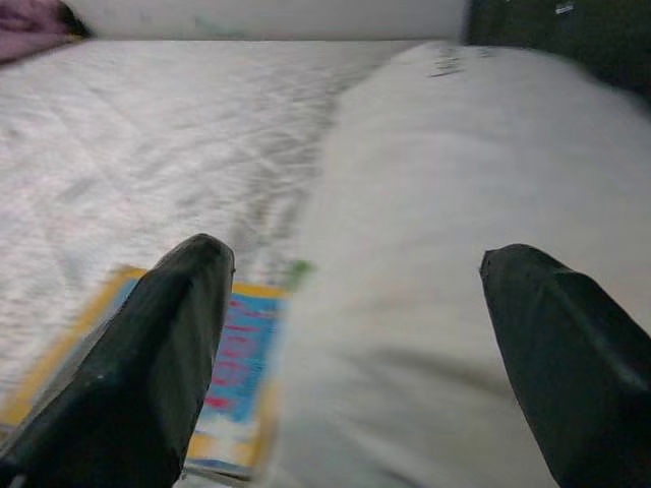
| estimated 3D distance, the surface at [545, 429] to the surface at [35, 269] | 19.3 inches. |
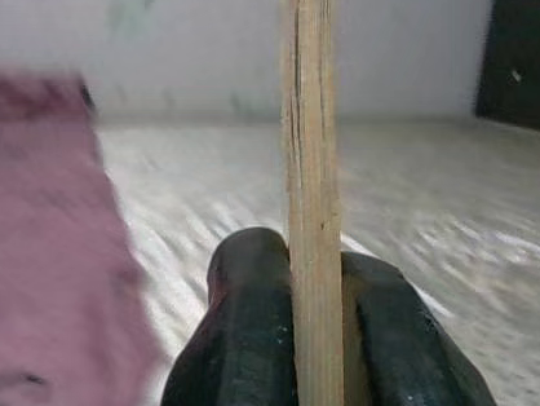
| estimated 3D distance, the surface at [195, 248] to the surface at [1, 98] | 30.2 inches. |
